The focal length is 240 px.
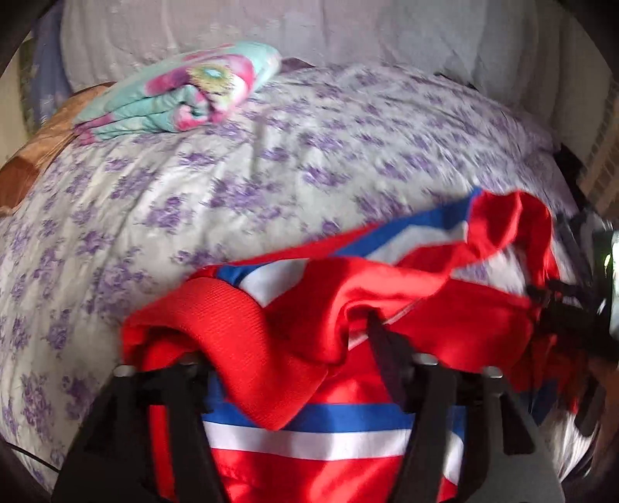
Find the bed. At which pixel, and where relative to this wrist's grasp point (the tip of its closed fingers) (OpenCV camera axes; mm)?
(271,155), offset (-48, -167, 165)

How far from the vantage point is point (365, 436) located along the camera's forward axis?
113 mm

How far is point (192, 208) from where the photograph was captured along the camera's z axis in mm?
219

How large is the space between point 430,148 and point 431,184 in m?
0.141

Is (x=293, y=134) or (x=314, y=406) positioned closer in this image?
(x=314, y=406)

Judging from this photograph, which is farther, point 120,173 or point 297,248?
point 120,173

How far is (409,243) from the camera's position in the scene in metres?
0.198

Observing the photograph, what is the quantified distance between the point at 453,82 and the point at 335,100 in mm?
391

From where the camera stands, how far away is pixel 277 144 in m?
0.315

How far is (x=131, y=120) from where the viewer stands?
1.021 feet

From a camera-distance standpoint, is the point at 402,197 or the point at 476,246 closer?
the point at 476,246

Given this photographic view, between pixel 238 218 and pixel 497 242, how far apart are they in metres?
0.292

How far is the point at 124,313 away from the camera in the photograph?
135 millimetres

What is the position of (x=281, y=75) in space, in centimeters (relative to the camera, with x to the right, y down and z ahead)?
(-7.6, -52.1, 54.7)

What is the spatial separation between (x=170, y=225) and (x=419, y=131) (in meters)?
0.490

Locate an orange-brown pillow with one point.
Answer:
(35,155)

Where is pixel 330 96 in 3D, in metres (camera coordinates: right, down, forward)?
(0.055, -0.377, 0.480)

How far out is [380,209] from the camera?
25.0cm

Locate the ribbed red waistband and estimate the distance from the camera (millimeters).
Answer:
(240, 321), 105 millimeters

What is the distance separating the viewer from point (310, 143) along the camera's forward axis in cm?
32.7
